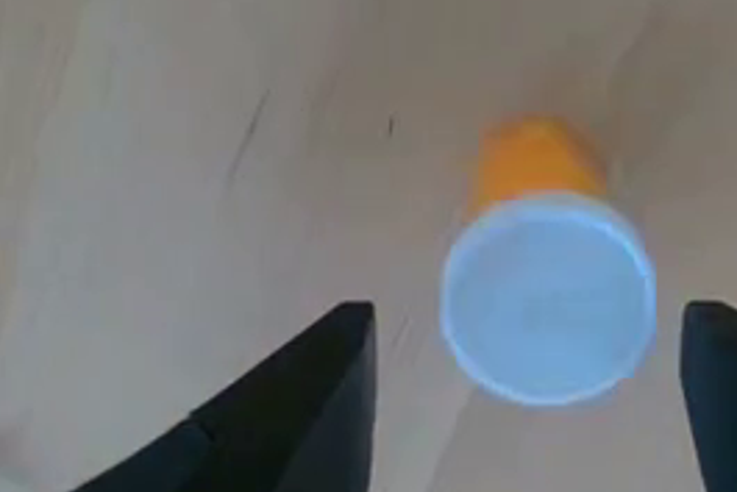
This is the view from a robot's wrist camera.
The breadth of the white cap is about 2.5 cm.
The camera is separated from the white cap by 10.4 cm.
